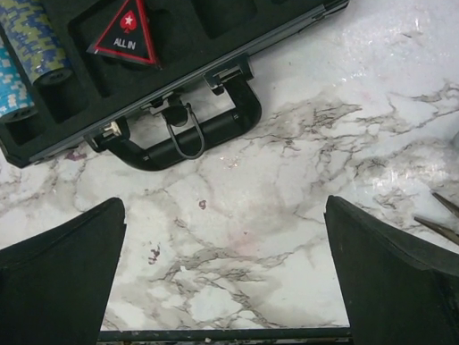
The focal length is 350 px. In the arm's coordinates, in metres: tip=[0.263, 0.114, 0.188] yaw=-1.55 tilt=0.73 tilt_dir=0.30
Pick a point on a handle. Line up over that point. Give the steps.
Handle: pixel (234, 122)
Going straight down, the gripper lands at: (279, 150)
Error right in the image ≈ -0.034 m
Error up in the image ≈ 0.026 m
Image right, in the arm's axes = (cos(yaw), sin(yaw)) = (cos(-1.55), sin(-1.55)) = (0.021, -1.000)
Image up, in the arm's axes = (-sin(yaw), cos(yaw)) = (1.000, 0.021)
Move = error right × image right + error up × image up = -0.034 × (0.021, -1.000) + 0.026 × (1.000, 0.021) = (0.025, 0.035) m
New position = tip + move = (0.263, 0.114) + (0.025, 0.035) = (0.288, 0.149) m
Distance to move = √(0.025² + 0.035²) = 0.043 m
Lined up already (within 0.02 m)? 0.043 ≥ 0.02, so no
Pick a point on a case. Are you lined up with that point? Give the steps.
Case: pixel (222, 1)
Going straight down, the gripper lands at: (279, 150)
Error right in the image ≈ -0.039 m
Error up in the image ≈ 0.121 m
Image right, in the arm's axes = (cos(yaw), sin(yaw)) = (cos(-1.55), sin(-1.55)) = (0.021, -1.000)
Image up, in the arm's axes = (-sin(yaw), cos(yaw)) = (1.000, 0.021)
Move = error right × image right + error up × image up = -0.039 × (0.021, -1.000) + 0.121 × (1.000, 0.021) = (0.120, 0.042) m
New position = tip + move = (0.263, 0.114) + (0.120, 0.042) = (0.383, 0.156) m
Distance to move = √(0.120² + 0.042²) = 0.127 m
Lined up (within 0.02 m)? 0.127 ≥ 0.02, so no
